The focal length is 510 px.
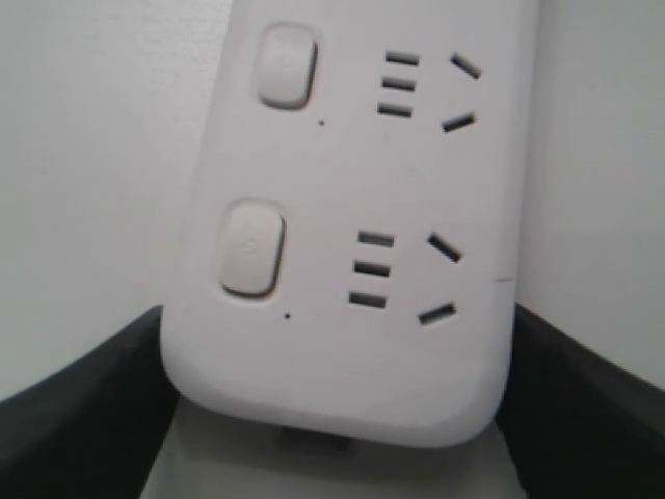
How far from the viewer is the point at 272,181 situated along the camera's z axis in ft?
0.328

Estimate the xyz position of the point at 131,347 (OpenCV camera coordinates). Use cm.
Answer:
(-3.7, 2.2, 9.5)

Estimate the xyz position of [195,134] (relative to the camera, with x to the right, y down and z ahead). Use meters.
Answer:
(-0.036, -0.025, 0.139)

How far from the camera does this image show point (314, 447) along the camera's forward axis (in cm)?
12.3

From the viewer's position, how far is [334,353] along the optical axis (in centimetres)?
9.3

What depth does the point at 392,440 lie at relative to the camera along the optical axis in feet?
0.302

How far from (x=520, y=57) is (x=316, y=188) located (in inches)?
2.05

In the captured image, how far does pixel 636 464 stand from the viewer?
7.4cm

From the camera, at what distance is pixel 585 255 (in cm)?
13.6

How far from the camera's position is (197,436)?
0.401 feet

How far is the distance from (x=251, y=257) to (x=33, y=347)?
6.9 centimetres

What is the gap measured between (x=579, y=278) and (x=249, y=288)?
0.291ft

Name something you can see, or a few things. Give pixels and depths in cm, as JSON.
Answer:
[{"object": "power strip", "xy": [353, 364], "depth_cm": 9.3}]

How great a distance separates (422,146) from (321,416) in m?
0.055

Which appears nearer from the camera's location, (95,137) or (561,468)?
(561,468)

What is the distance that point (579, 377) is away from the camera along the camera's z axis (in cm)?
8.6

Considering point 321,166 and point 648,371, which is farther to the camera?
point 648,371
